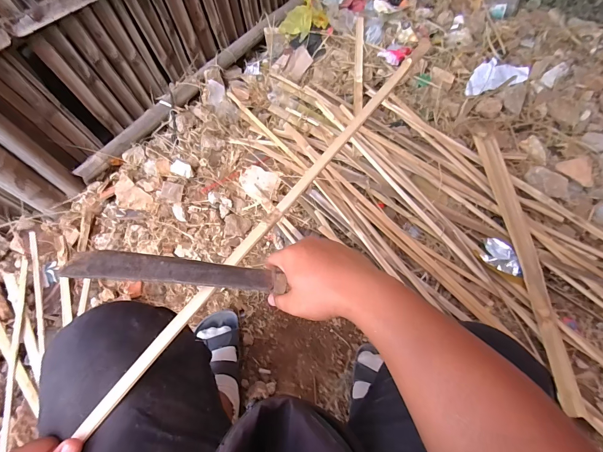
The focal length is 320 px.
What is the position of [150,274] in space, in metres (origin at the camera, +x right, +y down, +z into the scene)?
(-0.156, 0.051, 0.329)

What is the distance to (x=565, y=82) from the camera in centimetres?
93.7

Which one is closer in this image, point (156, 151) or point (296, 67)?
point (156, 151)

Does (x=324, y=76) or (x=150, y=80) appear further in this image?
(x=324, y=76)

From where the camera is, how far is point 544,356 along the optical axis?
65.1cm

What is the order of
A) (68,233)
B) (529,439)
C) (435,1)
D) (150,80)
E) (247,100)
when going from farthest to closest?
(435,1) → (247,100) → (150,80) → (68,233) → (529,439)

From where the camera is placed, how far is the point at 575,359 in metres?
0.686

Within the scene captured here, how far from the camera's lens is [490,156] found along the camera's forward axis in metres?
0.789

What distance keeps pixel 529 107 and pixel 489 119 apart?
5.06 inches

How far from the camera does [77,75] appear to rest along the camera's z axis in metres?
0.757

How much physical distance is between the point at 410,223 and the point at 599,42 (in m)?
0.853

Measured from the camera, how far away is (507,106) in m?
0.913

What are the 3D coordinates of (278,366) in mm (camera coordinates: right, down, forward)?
(-52, 322, 718)

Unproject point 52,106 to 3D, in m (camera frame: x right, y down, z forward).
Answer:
(-0.573, -0.273, 0.749)

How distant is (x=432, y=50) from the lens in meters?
1.045

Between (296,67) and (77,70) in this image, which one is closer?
(77,70)

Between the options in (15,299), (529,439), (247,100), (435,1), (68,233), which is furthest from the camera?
(435,1)

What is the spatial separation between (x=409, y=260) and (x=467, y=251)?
0.422 ft

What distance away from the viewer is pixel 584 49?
99.4 cm

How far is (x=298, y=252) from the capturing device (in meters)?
0.331

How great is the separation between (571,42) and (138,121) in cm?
130.5

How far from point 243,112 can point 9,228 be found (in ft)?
2.202

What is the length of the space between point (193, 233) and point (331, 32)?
0.794 meters
